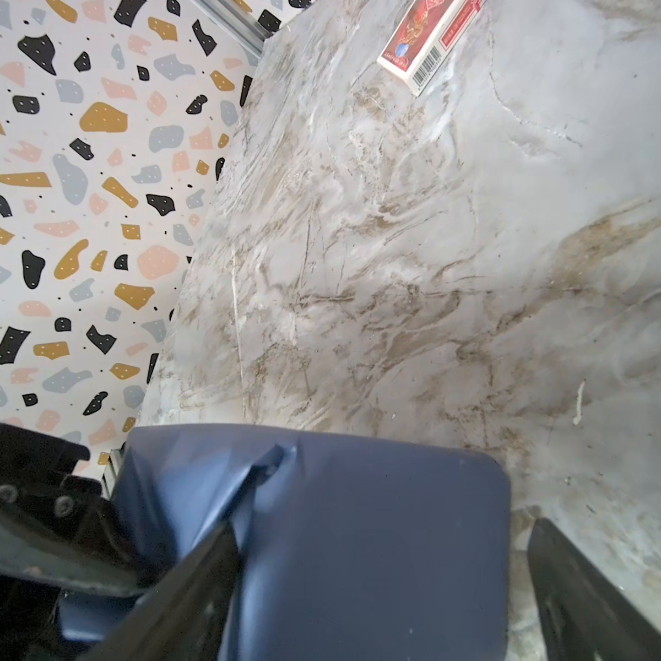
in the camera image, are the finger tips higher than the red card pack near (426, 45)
No.
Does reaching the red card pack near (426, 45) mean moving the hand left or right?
I'd say right.
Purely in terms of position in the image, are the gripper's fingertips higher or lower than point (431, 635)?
In the image, the gripper's fingertips appear higher than point (431, 635).
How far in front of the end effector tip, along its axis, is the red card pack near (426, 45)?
It's 11.1 in.
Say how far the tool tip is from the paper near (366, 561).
It measures 0.7 in.
